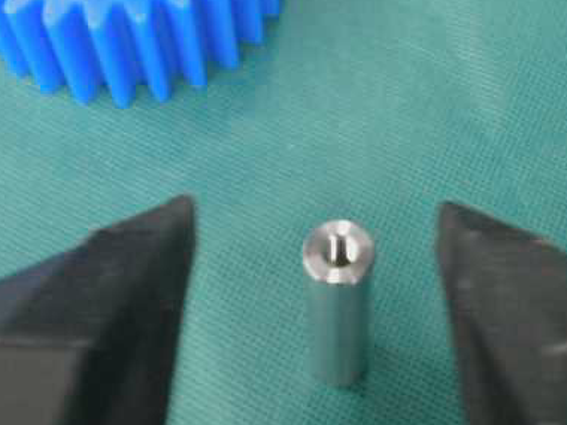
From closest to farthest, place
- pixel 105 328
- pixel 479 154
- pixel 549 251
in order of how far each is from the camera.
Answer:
pixel 105 328 < pixel 549 251 < pixel 479 154

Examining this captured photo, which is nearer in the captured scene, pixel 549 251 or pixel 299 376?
pixel 549 251

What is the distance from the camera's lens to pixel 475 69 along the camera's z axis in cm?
23.1

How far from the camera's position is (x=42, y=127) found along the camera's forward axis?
9.02 inches

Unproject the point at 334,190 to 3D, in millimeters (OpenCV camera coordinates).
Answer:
(12, -5, 217)

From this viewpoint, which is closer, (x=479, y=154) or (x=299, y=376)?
(x=299, y=376)

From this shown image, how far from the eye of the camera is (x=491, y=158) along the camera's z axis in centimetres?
21.8

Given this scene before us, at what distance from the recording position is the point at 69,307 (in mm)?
105

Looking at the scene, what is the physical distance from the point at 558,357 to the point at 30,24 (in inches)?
6.02

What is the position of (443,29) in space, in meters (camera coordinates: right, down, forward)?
(0.040, -0.045, 0.238)

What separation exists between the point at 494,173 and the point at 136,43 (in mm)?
85

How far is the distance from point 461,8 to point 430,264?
7.3 centimetres

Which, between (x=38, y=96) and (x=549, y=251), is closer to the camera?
(x=549, y=251)

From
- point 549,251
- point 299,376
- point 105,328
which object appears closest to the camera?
point 105,328

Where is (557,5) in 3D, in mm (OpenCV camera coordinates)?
(69, -52, 240)

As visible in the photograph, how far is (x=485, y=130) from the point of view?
0.729ft

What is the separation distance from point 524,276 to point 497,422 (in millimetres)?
21

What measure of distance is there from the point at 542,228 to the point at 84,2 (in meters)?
0.110

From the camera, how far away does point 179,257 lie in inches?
5.51

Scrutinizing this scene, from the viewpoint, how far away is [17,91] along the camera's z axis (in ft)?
0.770

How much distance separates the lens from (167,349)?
0.137 meters

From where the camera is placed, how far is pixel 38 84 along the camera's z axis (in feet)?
0.760

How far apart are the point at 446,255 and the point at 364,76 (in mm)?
94
